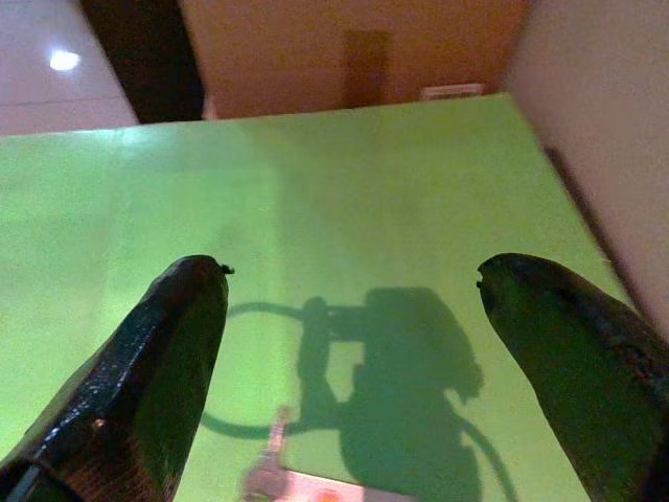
Out of point (x=591, y=327) and point (x=585, y=126), closest to the camera is point (x=591, y=327).
In this image, the depth of point (x=538, y=188) is roughly 13.8 inches.
Point (x=45, y=284) appears at a camera distance of 11.1 inches.
From the lens, point (x=560, y=181) is about 13.8 inches away.
Point (x=439, y=151) has a depth from the camera of 14.6 inches.
The image puts point (x=633, y=317) at a depth of 2.7 inches.
In the real scene, point (x=633, y=317) and point (x=585, y=126) are separated by 11.9 inches, point to point.
